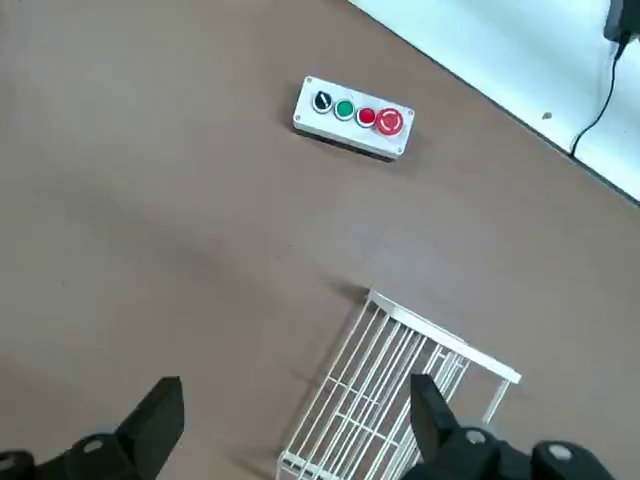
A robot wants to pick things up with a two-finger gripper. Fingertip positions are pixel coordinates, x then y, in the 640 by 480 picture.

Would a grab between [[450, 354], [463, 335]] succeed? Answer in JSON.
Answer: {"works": true}

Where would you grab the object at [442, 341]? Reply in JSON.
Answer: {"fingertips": [[442, 352], [455, 328]]}

